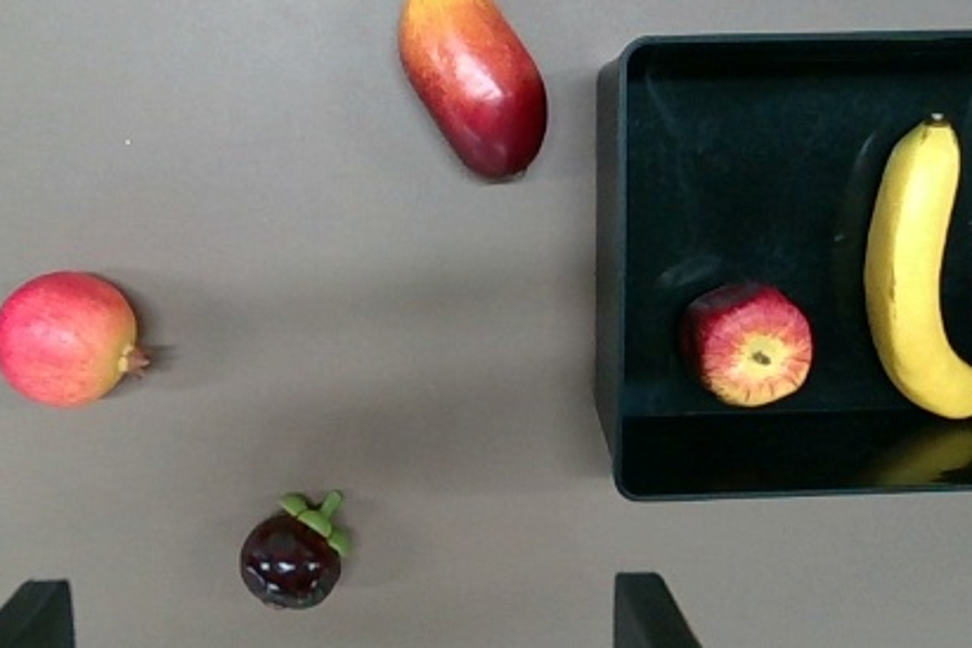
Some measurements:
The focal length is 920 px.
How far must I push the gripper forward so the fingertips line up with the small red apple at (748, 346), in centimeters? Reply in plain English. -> The axial distance from the jaws to the small red apple at (748, 346) is 34.4 centimeters.
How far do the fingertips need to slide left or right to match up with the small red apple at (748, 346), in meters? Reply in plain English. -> For the fingers to line up with the small red apple at (748, 346), the hand should shift 0.199 meters to the right.
